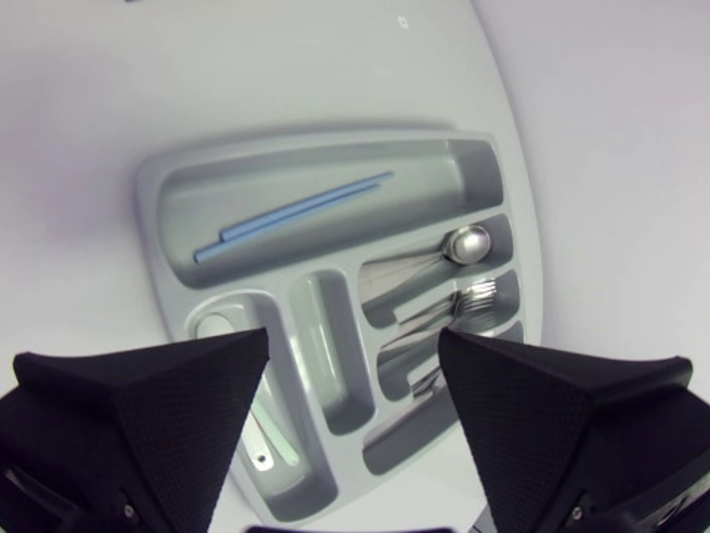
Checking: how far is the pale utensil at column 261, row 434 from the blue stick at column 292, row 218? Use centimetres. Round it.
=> 17 cm.
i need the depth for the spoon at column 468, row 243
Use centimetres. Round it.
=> 35 cm.
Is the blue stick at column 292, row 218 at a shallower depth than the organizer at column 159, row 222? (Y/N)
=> N.
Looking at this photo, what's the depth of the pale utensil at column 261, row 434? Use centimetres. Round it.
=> 22 cm.
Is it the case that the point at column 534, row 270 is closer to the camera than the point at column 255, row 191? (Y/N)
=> N.
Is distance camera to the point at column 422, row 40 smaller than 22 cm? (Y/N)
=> N.
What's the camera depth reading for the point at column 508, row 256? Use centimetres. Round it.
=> 35 cm.
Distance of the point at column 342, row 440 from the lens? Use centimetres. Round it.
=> 22 cm.
